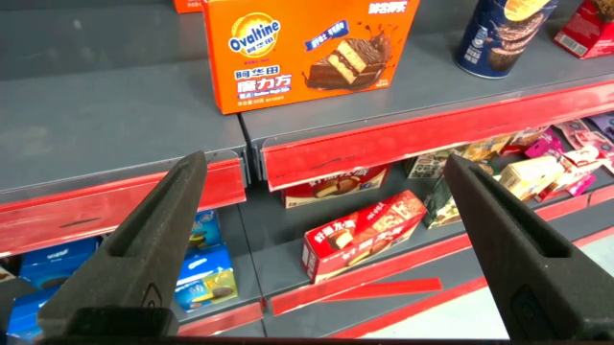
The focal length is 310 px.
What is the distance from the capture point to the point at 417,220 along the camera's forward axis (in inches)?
23.06

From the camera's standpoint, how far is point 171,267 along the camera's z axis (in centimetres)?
9.0

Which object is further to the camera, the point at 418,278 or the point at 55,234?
the point at 418,278

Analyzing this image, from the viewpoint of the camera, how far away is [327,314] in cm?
91.2

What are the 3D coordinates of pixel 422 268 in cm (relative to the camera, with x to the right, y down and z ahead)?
(37.4, 31.1, 99.8)

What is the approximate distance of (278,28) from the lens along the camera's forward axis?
230 millimetres

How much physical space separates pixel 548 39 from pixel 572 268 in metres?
0.471

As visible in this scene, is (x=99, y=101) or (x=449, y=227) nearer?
(x=99, y=101)

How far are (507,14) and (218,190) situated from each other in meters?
0.312

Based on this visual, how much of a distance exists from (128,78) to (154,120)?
0.071 meters

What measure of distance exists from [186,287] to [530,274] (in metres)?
0.481

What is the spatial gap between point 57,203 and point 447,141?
340mm

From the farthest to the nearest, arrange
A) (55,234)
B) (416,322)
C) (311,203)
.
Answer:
(416,322)
(311,203)
(55,234)

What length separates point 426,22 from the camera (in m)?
0.416

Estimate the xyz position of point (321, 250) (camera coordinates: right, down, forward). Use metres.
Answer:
(0.027, 0.131, 0.521)

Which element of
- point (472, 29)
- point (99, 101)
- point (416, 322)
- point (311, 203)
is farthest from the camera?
point (416, 322)

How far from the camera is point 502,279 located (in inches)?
3.43

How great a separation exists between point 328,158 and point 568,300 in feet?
0.718

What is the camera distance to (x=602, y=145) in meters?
0.743

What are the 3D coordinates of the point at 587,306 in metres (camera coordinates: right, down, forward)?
(0.058, 0.028, 0.064)

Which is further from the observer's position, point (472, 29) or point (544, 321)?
point (472, 29)

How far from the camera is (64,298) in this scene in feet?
0.209

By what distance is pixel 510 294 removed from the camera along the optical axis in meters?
0.083
